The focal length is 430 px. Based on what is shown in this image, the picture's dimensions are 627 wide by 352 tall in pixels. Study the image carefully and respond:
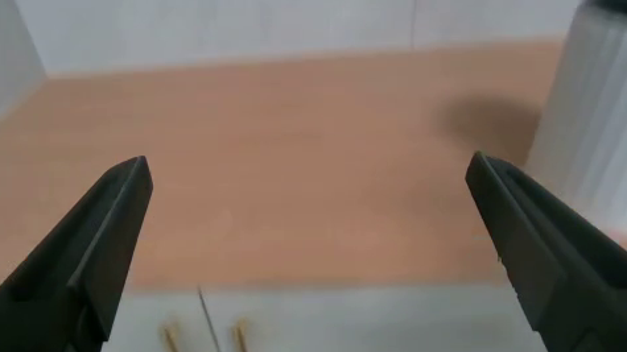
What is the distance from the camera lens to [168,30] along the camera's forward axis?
848 millimetres

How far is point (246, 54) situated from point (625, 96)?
0.683 meters

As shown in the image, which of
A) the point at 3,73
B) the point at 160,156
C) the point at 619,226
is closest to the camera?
the point at 619,226

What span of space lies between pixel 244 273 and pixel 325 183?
0.166 meters

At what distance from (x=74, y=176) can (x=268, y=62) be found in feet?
1.457

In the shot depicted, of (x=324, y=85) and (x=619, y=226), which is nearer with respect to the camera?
(x=619, y=226)

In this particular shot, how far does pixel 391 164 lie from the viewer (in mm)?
568

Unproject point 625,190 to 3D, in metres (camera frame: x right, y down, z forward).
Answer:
(0.283, 0.014, 0.405)

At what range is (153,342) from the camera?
0.470 metres

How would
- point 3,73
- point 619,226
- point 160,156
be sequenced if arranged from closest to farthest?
point 619,226
point 160,156
point 3,73

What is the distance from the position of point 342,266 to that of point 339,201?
0.102 metres

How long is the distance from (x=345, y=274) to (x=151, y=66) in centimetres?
68.6

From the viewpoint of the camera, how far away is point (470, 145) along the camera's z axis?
1.938ft

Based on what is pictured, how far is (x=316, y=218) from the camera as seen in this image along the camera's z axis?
48.9 cm

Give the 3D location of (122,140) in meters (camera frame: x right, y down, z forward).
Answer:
(-0.300, -0.056, 0.643)

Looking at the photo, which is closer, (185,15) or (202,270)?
(202,270)

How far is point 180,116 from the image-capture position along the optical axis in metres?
0.696

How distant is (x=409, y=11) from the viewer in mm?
854

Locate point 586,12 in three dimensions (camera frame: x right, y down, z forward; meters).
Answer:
(0.234, -0.141, 0.385)

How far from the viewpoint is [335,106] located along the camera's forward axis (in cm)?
70.0

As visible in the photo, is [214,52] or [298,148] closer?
[298,148]

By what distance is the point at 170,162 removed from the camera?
58.8 centimetres

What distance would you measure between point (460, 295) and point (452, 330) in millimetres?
73
